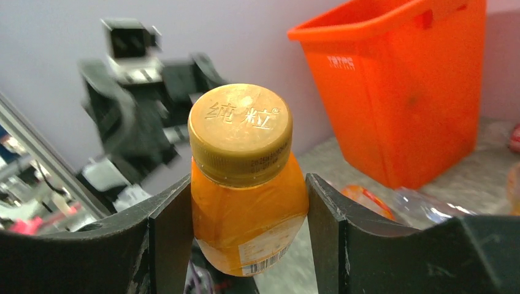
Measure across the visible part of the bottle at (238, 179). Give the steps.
Real size ≈ 5.0 cm
Edges: (191, 182), (302, 176)
Size in the image = √((302 − 191)² + (182 − 176)²) = 111 px
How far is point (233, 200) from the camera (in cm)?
10.8
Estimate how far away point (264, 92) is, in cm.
11.1
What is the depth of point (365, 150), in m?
0.602
